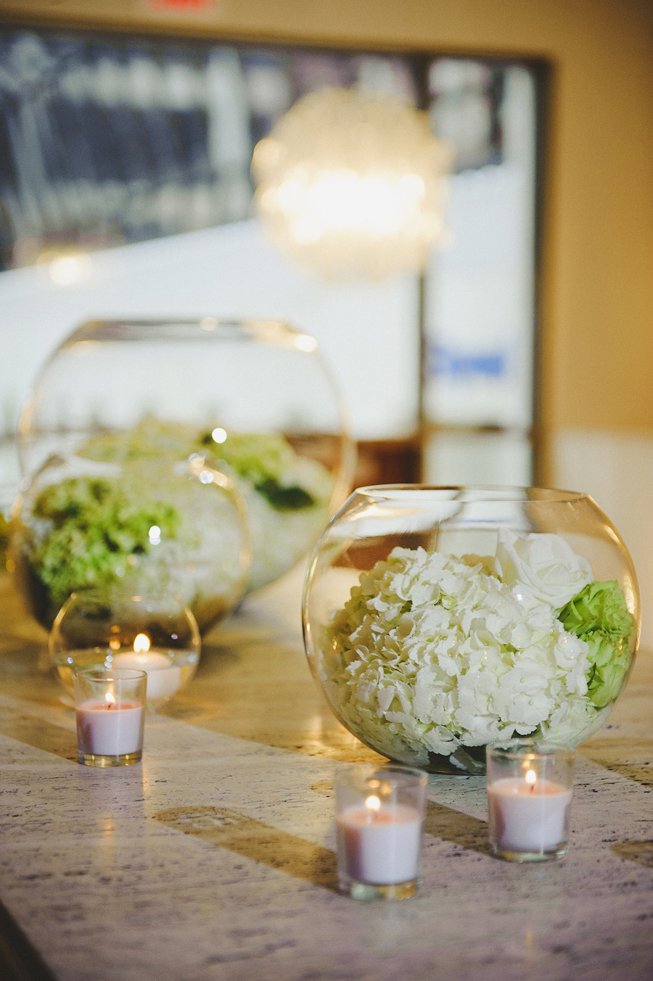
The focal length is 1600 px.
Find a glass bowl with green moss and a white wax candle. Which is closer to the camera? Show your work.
Glass bowl with green moss: at (205, 417), depth ≈ 165.4 cm
White wax candle: at (380, 844), depth ≈ 89.5 cm
Compare the depths: 89.5 < 165.4
Closer: white wax candle
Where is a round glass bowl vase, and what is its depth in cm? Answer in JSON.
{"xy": [469, 620], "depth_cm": 99.8}
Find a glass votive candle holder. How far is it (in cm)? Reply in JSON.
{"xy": [380, 831], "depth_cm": 89.0}
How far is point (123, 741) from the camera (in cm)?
112.1
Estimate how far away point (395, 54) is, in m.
4.731
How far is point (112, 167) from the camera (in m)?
4.638
